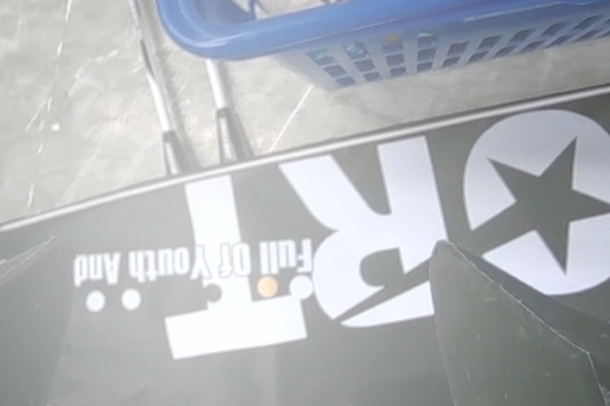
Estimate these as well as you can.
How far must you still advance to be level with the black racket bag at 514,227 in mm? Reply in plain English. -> Approximately 123 millimeters.
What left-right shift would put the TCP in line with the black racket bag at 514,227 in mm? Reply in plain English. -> 142 millimeters right, approximately.
